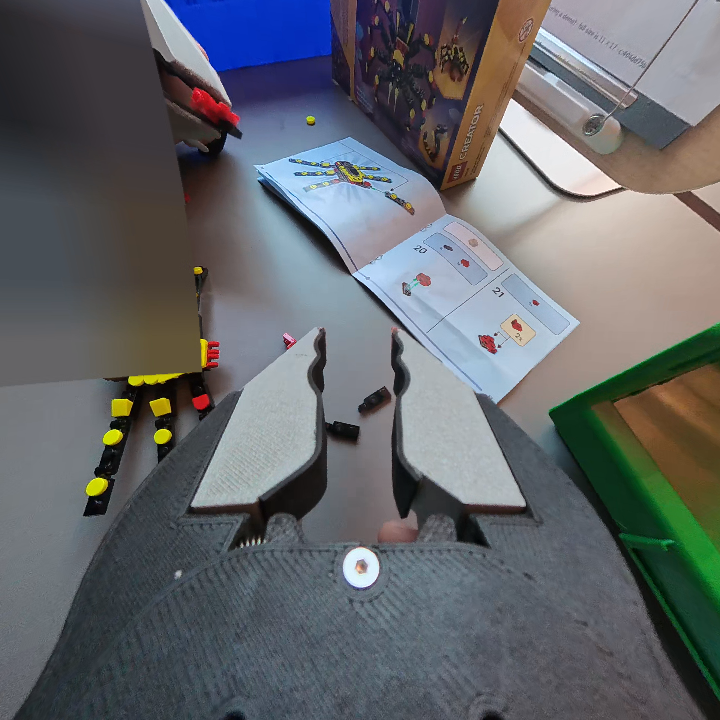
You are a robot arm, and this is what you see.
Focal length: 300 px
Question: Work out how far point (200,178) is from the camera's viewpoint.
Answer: approx. 260 millimetres

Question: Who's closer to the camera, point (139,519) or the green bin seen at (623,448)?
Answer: point (139,519)

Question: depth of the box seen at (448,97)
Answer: approx. 215 millimetres

